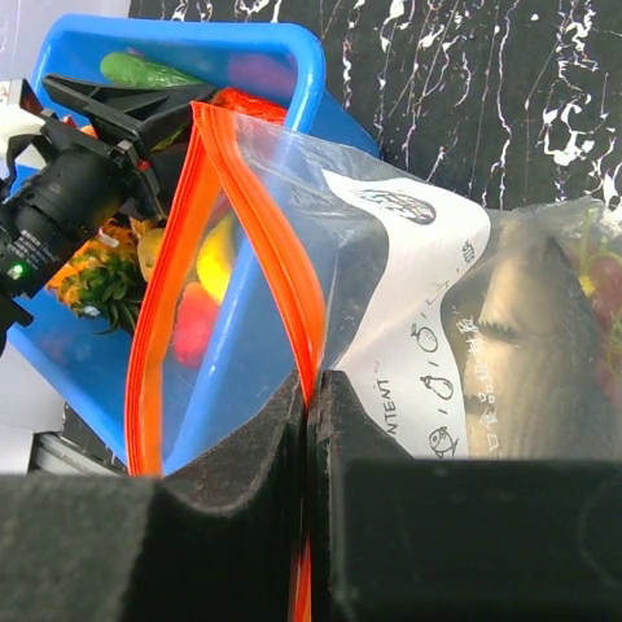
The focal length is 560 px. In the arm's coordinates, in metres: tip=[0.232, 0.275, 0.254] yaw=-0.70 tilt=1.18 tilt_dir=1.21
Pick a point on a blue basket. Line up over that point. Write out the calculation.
Blue basket: pixel (259, 58)
Going straight down, the gripper lands at: (579, 399)
Error right in the picture: about -0.150 m
Error up in the picture: about 0.226 m
Picture right, in the arm's axes = (cos(yaw), sin(yaw)) = (cos(-0.70), sin(-0.70)) = (0.765, -0.644)
Picture up, in the arm's axes = (-sin(yaw), cos(yaw)) = (0.644, 0.765)
Move = error right * picture right + error up * picture up = -0.150 * (0.765, -0.644) + 0.226 * (0.644, 0.765) = (0.031, 0.269) m
New position = tip + move = (0.232, 0.275) + (0.031, 0.269) = (0.263, 0.544) m
Distance to move = sqrt(0.031^2 + 0.269^2) = 0.271 m
Already lined up (within 0.02 m)? 0.271 >= 0.02, so no
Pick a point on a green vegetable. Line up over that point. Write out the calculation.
Green vegetable: pixel (126, 70)
Going straight down, the gripper lands at: (579, 399)
Error right in the picture: about -0.317 m
Error up in the picture: about 0.289 m
Picture right, in the arm's axes = (cos(yaw), sin(yaw)) = (cos(-0.70), sin(-0.70)) = (0.765, -0.644)
Picture up, in the arm's axes = (-sin(yaw), cos(yaw)) = (0.644, 0.765)
Move = error right * picture right + error up * picture up = -0.317 * (0.765, -0.644) + 0.289 * (0.644, 0.765) = (-0.056, 0.425) m
New position = tip + move = (0.232, 0.275) + (-0.056, 0.425) = (0.176, 0.700) m
Distance to move = sqrt((-0.056)^2 + 0.425^2) = 0.429 m
Already lined up (within 0.02 m)? 0.429 >= 0.02, so no
